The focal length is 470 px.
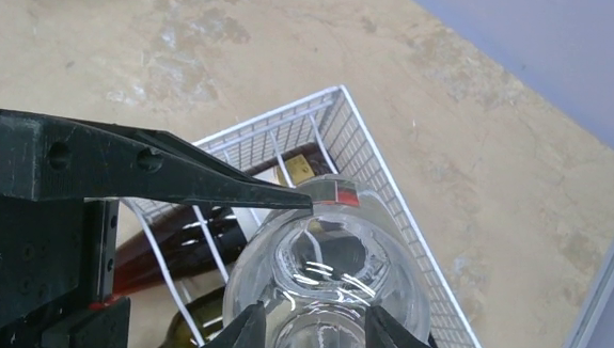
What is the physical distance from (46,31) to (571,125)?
639mm

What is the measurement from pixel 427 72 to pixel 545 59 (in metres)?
0.141

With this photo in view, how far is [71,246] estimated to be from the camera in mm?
165

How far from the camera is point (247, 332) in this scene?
4.26 inches

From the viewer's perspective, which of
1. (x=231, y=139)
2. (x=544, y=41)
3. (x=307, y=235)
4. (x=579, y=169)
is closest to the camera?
(x=307, y=235)

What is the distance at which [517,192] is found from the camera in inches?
21.78

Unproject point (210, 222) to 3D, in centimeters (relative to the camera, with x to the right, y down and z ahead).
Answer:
(-8.4, 4.3, 40.7)

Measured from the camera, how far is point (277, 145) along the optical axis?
1.297 ft

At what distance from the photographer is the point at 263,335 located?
12.4 centimetres

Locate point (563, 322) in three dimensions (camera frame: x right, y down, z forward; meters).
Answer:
(0.299, 0.174, 0.518)

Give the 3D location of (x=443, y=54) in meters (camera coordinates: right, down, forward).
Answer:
(0.174, -0.150, 0.589)

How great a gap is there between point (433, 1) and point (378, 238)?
0.497m

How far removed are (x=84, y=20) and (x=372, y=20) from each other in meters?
0.333

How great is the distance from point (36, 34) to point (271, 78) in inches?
10.07

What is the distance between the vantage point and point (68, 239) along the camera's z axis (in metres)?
0.162

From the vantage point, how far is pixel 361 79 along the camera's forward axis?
0.561 m

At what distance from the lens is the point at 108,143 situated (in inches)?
5.66

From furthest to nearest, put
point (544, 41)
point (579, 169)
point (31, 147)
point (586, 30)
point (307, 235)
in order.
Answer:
point (579, 169), point (544, 41), point (586, 30), point (307, 235), point (31, 147)

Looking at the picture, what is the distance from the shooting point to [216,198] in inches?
7.01

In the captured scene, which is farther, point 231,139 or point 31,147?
point 231,139

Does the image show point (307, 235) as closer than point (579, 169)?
Yes

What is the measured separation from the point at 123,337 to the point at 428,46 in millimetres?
506

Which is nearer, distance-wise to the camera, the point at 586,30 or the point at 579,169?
the point at 586,30
